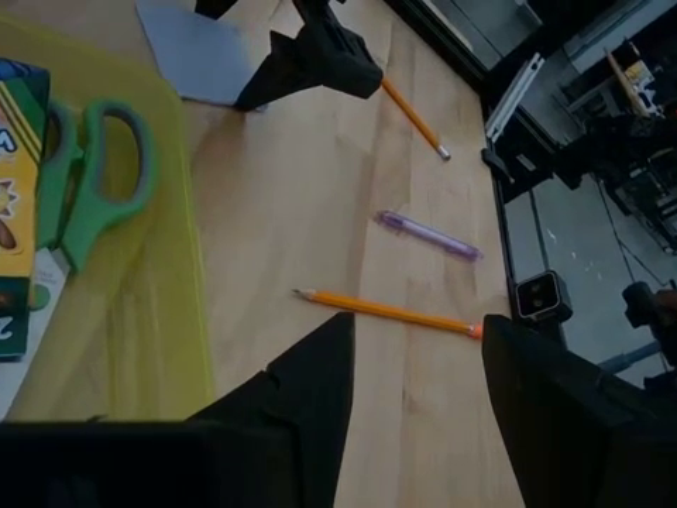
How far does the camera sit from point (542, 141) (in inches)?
32.07

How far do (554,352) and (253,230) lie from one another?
0.25 metres

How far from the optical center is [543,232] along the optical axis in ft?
9.95

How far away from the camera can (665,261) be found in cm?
444.2

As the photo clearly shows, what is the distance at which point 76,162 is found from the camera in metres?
0.24

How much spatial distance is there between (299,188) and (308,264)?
6.6 centimetres

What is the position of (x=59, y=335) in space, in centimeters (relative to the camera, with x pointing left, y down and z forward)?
(12.0, 3.5, 20.8)

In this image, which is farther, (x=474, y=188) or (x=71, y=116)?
(x=474, y=188)

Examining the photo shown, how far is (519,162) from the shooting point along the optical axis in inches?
32.99

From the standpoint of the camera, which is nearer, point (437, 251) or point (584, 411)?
point (584, 411)

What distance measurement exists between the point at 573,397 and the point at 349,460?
22.8 centimetres

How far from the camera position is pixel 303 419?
6.4 centimetres

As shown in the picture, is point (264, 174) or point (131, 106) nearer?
point (131, 106)

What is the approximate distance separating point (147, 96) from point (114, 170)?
0.04 meters

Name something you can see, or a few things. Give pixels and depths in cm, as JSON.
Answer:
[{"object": "green-handled scissors", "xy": [89, 168], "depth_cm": 23.8}]

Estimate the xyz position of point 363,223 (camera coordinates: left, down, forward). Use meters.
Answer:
(-0.021, -0.025, 0.380)

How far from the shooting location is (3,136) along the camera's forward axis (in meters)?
0.19

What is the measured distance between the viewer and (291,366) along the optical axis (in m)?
0.08
